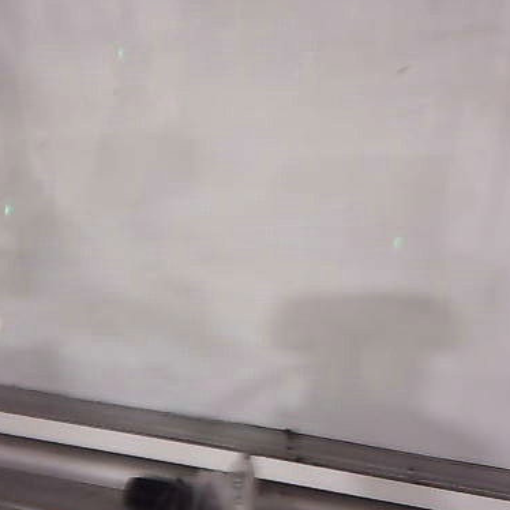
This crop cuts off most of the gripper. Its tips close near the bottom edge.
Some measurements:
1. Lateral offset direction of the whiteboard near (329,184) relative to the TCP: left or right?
Right
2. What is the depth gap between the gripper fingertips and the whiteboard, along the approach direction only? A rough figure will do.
0.18 m
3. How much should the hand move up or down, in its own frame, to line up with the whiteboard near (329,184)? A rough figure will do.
0.03 m down
